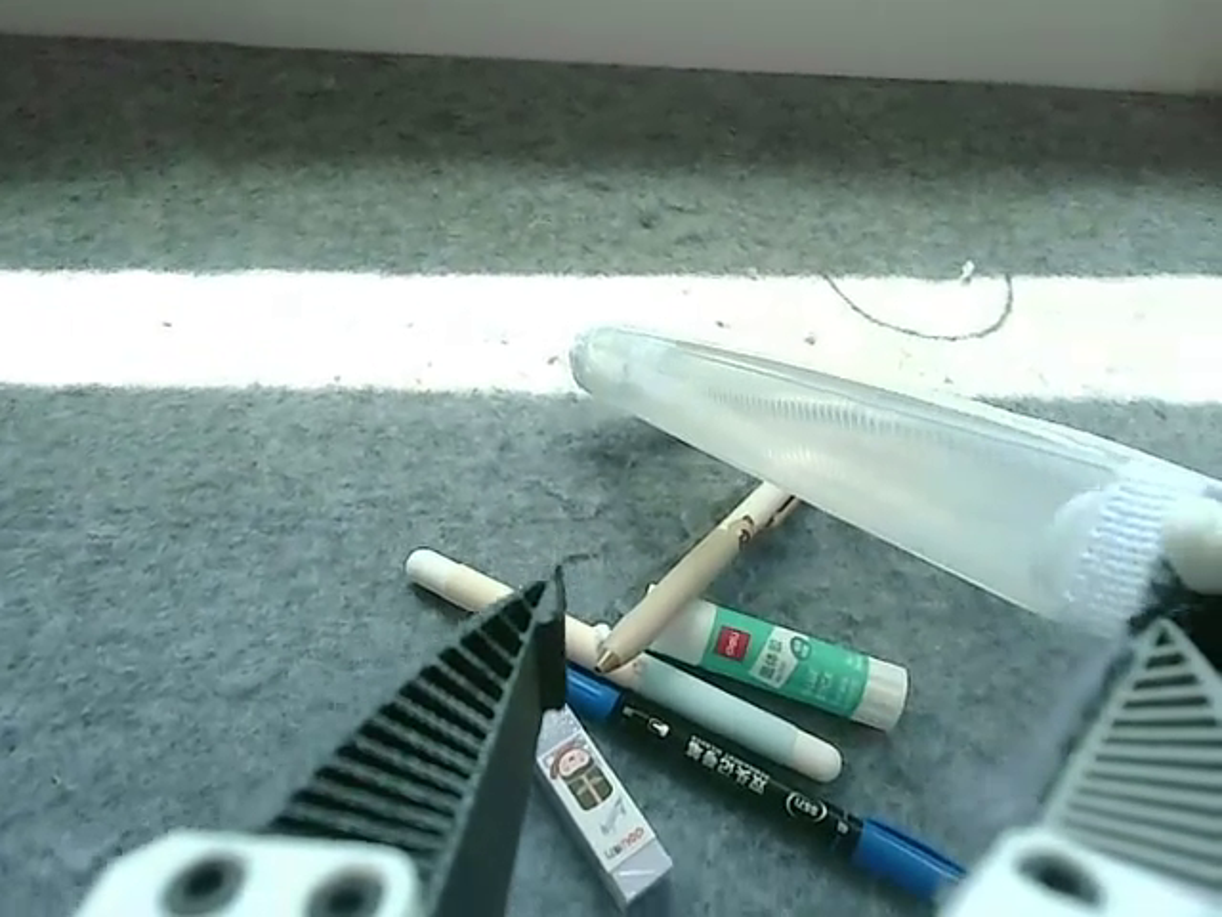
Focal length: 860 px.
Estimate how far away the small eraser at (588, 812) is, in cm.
21.8
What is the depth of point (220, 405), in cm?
30.9
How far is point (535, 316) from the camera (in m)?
0.355
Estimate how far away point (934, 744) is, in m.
0.261
